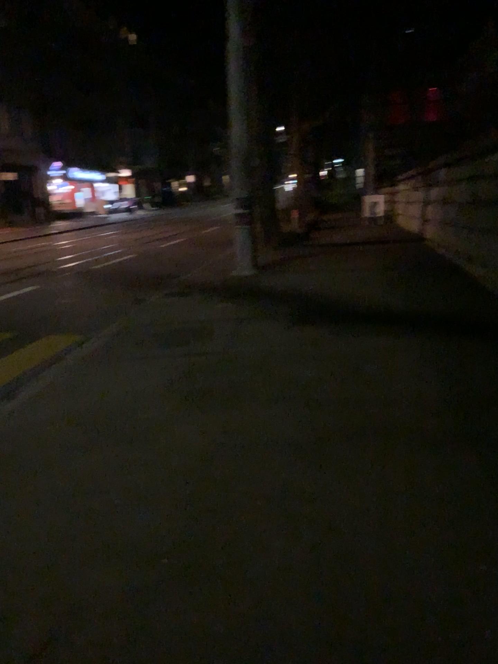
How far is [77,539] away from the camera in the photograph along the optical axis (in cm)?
274

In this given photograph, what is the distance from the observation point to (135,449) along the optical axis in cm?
375

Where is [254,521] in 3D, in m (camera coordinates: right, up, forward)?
(0.03, -0.99, 2.77)

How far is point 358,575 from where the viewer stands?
7.57ft

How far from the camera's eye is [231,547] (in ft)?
8.43

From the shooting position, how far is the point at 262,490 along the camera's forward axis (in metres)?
3.06

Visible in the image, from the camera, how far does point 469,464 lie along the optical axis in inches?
125

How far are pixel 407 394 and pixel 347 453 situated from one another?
3.73 feet

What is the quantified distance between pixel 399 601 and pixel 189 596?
2.74 ft

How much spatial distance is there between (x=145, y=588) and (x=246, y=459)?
48.7 inches

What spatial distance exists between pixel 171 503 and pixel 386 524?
1140 mm

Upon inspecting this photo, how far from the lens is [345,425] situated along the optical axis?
3.82 meters

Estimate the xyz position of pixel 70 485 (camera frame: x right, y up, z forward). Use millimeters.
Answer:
(-1070, -964, 3320)

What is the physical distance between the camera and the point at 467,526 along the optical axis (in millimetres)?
2604

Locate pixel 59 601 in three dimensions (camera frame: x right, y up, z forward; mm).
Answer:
(-775, -1141, 2273)

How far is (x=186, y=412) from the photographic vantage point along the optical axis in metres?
4.31
